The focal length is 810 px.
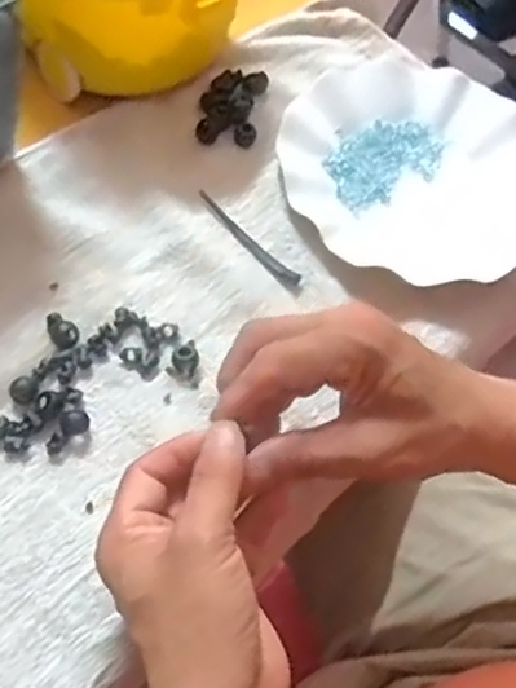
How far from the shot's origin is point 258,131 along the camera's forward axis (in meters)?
0.572

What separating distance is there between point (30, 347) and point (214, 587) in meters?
0.201

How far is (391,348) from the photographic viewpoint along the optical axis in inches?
13.98

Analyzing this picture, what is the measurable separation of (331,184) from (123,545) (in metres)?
0.295

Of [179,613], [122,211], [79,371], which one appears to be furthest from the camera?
[122,211]

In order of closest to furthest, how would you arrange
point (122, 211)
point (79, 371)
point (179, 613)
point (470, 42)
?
point (179, 613) → point (79, 371) → point (122, 211) → point (470, 42)

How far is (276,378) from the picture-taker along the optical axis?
36.1 cm

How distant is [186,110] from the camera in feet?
1.862

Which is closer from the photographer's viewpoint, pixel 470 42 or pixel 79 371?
pixel 79 371

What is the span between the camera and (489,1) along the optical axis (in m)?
1.364

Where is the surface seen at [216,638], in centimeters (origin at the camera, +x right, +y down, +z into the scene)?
(-1.6, 11.6, 31.4)

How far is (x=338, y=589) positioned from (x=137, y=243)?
11.20 inches

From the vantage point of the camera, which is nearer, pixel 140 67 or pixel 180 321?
pixel 180 321

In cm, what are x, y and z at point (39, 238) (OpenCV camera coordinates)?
(-13.5, -6.5, 49.8)

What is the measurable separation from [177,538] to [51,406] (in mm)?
140

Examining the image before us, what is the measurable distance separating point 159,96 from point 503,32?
98.8 cm

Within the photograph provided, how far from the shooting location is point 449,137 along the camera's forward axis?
57.8 centimetres

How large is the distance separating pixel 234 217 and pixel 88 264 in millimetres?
102

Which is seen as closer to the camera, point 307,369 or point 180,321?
point 307,369

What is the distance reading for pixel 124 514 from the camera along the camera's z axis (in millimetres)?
360

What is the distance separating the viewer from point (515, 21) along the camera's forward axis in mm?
1361

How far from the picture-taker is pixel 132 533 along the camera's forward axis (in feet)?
1.145

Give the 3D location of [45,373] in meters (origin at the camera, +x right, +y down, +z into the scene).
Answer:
(-0.117, 0.016, 0.442)
